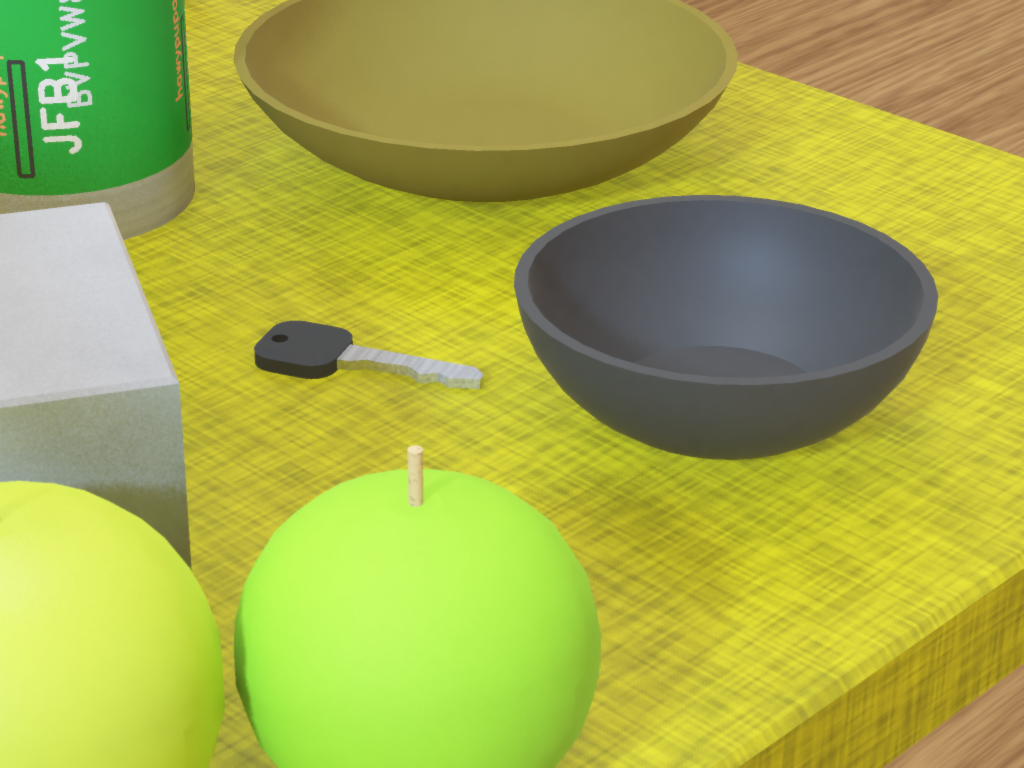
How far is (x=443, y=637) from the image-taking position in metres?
0.383

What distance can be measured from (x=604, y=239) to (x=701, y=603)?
113 millimetres

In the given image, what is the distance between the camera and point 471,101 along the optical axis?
27.12 inches

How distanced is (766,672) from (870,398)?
0.075 metres

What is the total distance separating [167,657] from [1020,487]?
0.213 m

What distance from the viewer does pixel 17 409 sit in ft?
1.378

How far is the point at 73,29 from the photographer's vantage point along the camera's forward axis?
1.921 feet

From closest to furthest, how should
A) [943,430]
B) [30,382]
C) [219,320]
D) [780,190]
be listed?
[30,382] < [943,430] < [219,320] < [780,190]

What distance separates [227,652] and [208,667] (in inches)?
2.85

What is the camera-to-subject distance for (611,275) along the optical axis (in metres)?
0.560

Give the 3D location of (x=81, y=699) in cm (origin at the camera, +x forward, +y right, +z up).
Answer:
(36.7, -6.5, -4.7)

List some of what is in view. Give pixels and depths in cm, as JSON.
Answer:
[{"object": "bowl", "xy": [724, 320], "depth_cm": 56.5}]

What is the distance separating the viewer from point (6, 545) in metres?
0.376

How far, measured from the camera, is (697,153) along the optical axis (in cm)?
66.8

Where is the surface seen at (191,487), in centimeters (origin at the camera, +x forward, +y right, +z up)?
(51.3, -6.7, -2.2)

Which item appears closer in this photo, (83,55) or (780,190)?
(83,55)

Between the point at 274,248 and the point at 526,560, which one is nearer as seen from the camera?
the point at 526,560

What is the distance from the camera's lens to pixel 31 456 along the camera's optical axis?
0.425 meters
